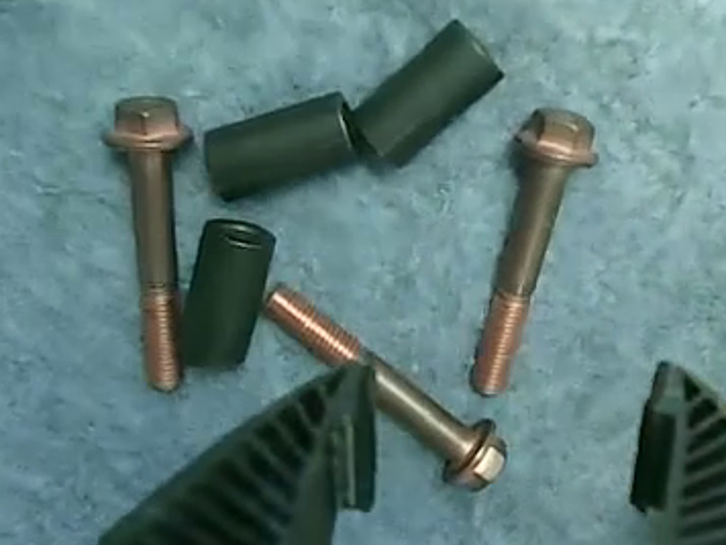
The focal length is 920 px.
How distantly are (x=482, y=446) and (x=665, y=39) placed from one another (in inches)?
4.42

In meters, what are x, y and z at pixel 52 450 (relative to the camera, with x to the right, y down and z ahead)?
(-0.083, 0.047, 0.259)

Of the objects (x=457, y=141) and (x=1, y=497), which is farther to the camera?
(x=1, y=497)

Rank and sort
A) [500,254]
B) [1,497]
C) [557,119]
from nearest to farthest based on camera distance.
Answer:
[557,119] < [500,254] < [1,497]

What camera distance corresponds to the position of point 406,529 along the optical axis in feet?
0.851

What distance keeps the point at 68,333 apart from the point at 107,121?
0.189 feet

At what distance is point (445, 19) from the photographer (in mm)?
215

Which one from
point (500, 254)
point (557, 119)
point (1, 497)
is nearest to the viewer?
point (557, 119)

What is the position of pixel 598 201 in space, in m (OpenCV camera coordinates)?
(0.059, -0.018, 0.227)

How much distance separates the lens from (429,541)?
260 mm

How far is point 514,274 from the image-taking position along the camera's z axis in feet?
0.742

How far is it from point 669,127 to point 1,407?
0.617 ft

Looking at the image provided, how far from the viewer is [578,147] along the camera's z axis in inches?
8.23

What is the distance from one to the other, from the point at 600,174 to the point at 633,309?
0.123 ft

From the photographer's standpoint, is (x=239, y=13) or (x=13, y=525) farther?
(x=13, y=525)

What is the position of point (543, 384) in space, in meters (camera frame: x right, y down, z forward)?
(0.048, 0.030, 0.244)

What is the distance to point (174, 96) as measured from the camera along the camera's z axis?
0.743 ft

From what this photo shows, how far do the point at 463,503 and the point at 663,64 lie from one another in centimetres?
12.9

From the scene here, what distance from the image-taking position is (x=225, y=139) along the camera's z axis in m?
0.216

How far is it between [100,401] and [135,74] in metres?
0.087

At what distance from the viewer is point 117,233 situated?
0.239m

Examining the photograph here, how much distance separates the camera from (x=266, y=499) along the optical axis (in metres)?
0.102

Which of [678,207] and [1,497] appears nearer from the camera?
[678,207]
